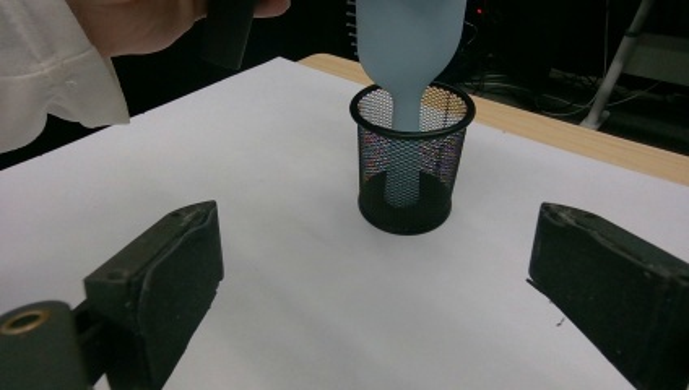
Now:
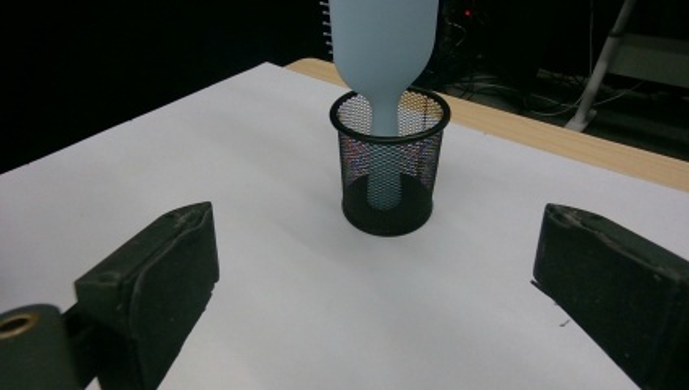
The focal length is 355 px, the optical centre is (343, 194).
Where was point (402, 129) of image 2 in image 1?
[424, 124]
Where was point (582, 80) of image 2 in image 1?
[595, 80]
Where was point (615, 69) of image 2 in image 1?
[630, 69]
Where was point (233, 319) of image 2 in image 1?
[247, 316]
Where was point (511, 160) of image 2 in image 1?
[530, 159]
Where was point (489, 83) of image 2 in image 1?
[500, 82]
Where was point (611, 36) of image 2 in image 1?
[628, 36]
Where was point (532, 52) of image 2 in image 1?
[545, 51]
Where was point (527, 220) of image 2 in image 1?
hidden
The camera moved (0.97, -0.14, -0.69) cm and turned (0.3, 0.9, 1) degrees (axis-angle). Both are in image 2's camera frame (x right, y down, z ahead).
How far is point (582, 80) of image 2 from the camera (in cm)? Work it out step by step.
Same point in image 1: (595, 80)
Lens distortion: small
With the camera's turn undone = (595, 80) rotated by (-0.3, -0.9, -1) degrees = (584, 79)
Disparity in x = 584 - 582 = 2 px, too small to triangulate
Depth ~ 167.6 cm
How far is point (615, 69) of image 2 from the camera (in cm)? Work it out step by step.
Same point in image 1: (630, 69)
Lens distortion: small
With the camera's turn undone = (630, 69) rotated by (-0.3, -0.9, -1) degrees = (618, 68)
Disparity in x = 618 - 615 = 3 px, too small to triangulate
Depth ~ 133.2 cm
